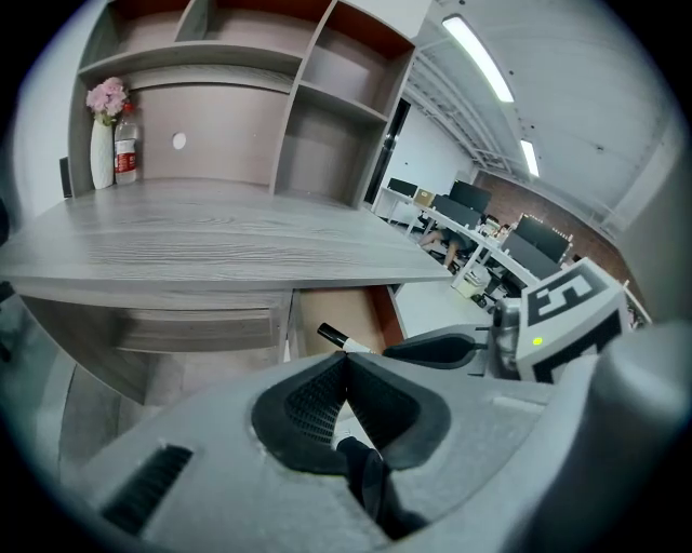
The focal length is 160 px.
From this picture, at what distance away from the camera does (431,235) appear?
2513mm

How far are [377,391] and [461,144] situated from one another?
5.804 meters

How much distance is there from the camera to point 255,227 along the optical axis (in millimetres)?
204

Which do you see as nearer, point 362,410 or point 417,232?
point 362,410

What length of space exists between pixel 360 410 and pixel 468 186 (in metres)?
2.824

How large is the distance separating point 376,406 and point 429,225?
3.326 meters

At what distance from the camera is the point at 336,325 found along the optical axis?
0.288m

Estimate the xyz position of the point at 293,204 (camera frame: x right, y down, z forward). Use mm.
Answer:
(-119, -156, 339)

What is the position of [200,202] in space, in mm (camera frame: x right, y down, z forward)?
(-260, -128, 218)

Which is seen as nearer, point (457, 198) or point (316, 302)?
point (316, 302)

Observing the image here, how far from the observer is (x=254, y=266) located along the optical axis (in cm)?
14.5

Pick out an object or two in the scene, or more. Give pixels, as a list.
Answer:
- bottle [128, 146]

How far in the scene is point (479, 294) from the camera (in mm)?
1984

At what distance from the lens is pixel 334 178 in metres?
0.504

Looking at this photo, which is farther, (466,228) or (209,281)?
(466,228)

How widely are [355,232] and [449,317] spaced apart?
160.2 cm

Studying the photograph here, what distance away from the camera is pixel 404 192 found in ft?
9.271

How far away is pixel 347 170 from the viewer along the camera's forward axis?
0.498 m
